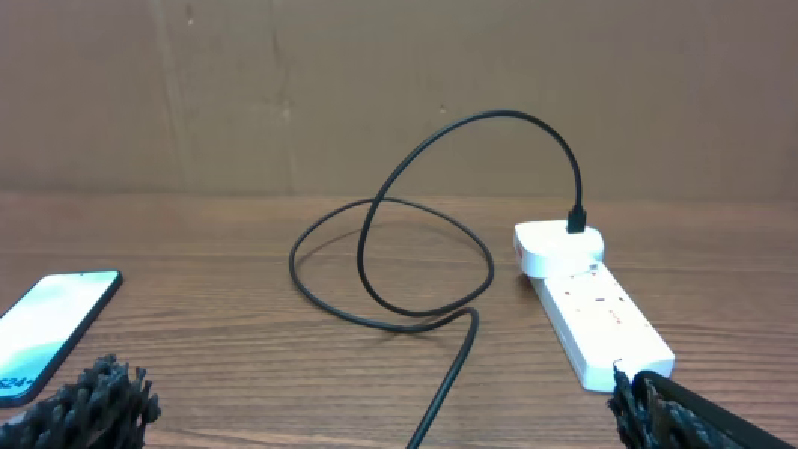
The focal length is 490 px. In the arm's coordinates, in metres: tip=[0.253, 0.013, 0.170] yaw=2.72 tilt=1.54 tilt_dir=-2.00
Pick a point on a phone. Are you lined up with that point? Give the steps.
Phone: at (0, 372)
Going straight down, the gripper lands: below the picture
Offset right in the picture: about -0.283 m
Offset up in the picture: about 0.190 m
Picture right, in the arm's axes = (cos(yaw), sin(yaw)) = (cos(2.72), sin(2.72)) = (-0.912, 0.409)
Picture up, in the arm's axes = (-sin(yaw), cos(yaw)) = (-0.409, -0.912)
Move = offset right * picture right + offset up * picture up = -0.283 * (-0.912, 0.409) + 0.190 * (-0.409, -0.912) = (0.180, -0.289) m
Goal = tip + move = (0.253, 0.013) + (0.180, -0.289) = (0.433, -0.276) m
Length of the move = sqrt(0.180^2 + (-0.289)^2) = 0.340 m
Lined up (within 0.02 m)? 0.340 >= 0.02, so no
